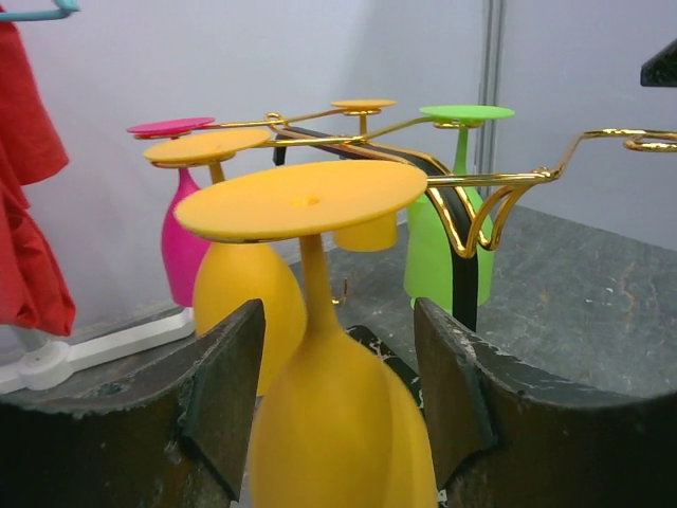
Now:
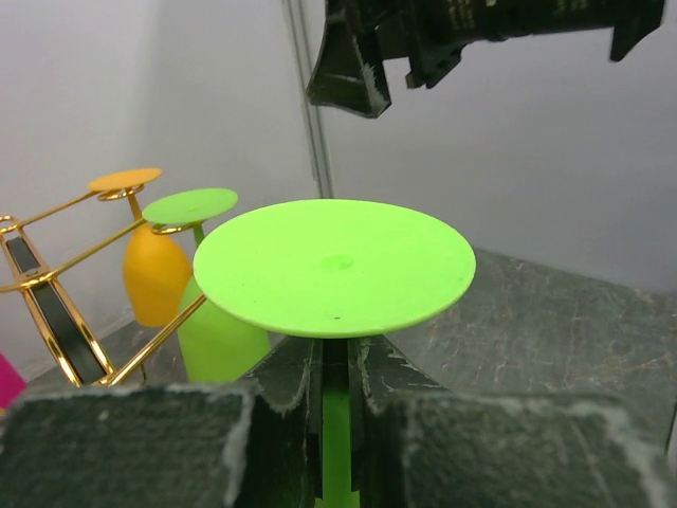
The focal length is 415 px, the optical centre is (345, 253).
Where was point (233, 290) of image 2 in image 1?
moved
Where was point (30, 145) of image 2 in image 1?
[260, 77]
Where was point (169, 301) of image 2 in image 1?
[376, 228]
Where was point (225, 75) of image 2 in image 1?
[422, 42]
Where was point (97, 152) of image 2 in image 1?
[307, 94]
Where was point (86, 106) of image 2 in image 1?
[308, 49]
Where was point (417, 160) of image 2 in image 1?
[605, 149]
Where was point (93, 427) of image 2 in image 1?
on the gripper
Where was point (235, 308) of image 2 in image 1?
moved
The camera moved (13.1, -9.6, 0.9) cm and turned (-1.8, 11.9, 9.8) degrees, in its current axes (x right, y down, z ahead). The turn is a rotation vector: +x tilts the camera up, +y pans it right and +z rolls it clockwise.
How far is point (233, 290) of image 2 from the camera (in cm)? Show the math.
Same point in image 1: it moved, so can't triangulate
Estimated depth ≈ 9.8 cm
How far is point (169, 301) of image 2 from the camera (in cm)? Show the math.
Same point in image 1: (376, 228)
Lens distortion: small
Without the rotation = (376, 228) rotated by (1.8, -11.9, -9.8) degrees = (284, 217)
Shift in x = 284 − 169 = 115 px
Pixels from centre = 284 − 345 = -61 px
Depth = (focal length × move right − pixels from centre × move ahead) / shift = (415 × 13.1 − (-61) × 0.9) / 115 = (5436.5 − (-54.9)) / 115 = 5491.4 / 115 = 47.8 cm
